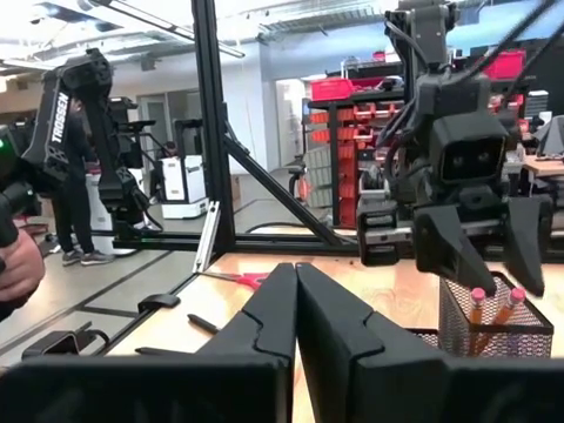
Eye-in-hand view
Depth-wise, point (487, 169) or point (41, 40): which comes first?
Point (487, 169)
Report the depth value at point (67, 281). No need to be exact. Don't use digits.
Two hundred ninety centimetres
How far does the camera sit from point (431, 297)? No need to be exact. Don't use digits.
Fifty-three centimetres
